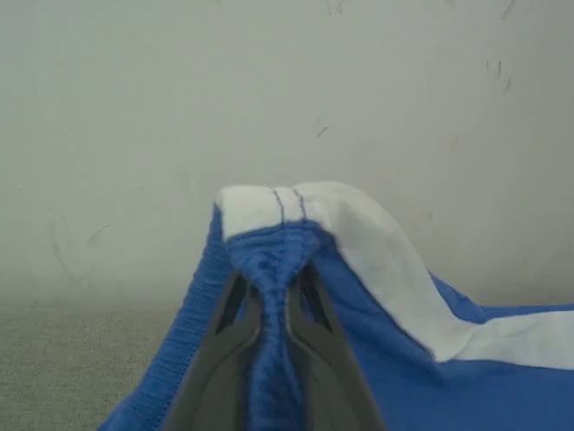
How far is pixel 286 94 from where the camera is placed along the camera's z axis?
37.1 cm

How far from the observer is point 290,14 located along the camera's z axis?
33.6cm

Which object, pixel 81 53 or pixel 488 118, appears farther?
pixel 488 118

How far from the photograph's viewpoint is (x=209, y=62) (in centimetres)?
34.7

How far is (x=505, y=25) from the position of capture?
36.9 centimetres

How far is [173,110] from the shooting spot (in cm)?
36.3

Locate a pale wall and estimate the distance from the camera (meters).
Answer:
[293, 75], 0.363 meters

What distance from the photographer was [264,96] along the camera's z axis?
1.212 feet

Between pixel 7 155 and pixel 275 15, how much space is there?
9.95 inches

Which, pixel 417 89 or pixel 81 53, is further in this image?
pixel 417 89

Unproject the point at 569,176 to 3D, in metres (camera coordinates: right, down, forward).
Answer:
(0.316, -0.043, 0.474)

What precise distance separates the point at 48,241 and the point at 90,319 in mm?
134

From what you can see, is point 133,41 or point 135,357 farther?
point 133,41

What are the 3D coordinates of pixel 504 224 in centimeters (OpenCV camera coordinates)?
(25.2, 1.0, 49.8)

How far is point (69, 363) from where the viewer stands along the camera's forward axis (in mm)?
279

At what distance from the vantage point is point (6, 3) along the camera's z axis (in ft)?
0.987

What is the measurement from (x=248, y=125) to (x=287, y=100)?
0.041m

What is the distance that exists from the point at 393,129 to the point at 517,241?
0.236m
